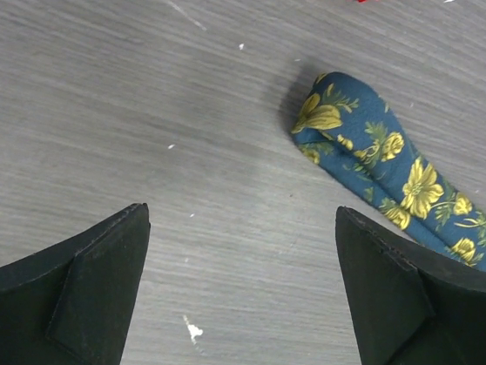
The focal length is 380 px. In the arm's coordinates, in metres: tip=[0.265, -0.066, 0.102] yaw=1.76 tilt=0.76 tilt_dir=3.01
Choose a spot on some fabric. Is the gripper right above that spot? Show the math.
Fabric: at (351, 138)
Spot straight below the gripper: (200, 178)
Error right in the image: about 0.076 m
Error up in the image: about 0.026 m
Image right, in the arm's axes = (cos(yaw), sin(yaw)) = (cos(1.76), sin(1.76)) = (-0.188, 0.982)
Image up, in the arm's axes = (-sin(yaw), cos(yaw)) = (-0.982, -0.188)
Move = error right * image right + error up * image up = 0.076 * (-0.188, 0.982) + 0.026 * (-0.982, -0.188) = (-0.040, 0.070) m
Goal = tip + move = (0.265, -0.066) + (-0.040, 0.070) = (0.225, 0.004) m
Length of the move = sqrt((-0.040)^2 + 0.070^2) = 0.081 m
Lined up (within 0.02 m)? 0.081 >= 0.02, so no
